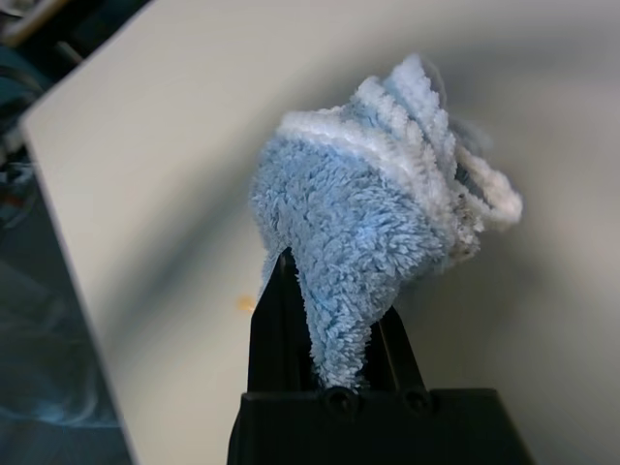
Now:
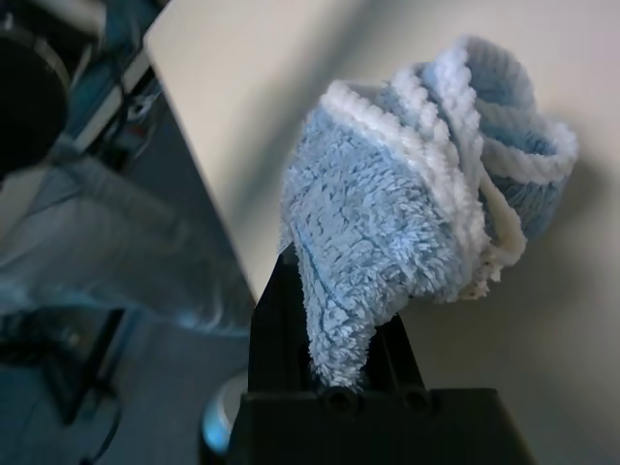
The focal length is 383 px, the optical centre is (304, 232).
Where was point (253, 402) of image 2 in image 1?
on the gripper
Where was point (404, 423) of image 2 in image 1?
on the gripper
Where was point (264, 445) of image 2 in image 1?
on the gripper
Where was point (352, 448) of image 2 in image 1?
on the gripper
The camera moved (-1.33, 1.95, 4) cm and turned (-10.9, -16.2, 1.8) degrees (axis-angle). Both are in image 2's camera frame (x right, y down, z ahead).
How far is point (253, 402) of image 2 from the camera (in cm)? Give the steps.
Match in image 1: it moves with the camera, so can't triangulate
Estimated depth ≈ 6.6 cm
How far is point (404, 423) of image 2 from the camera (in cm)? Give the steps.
Match in image 1: it moves with the camera, so can't triangulate
Estimated depth ≈ 6.5 cm
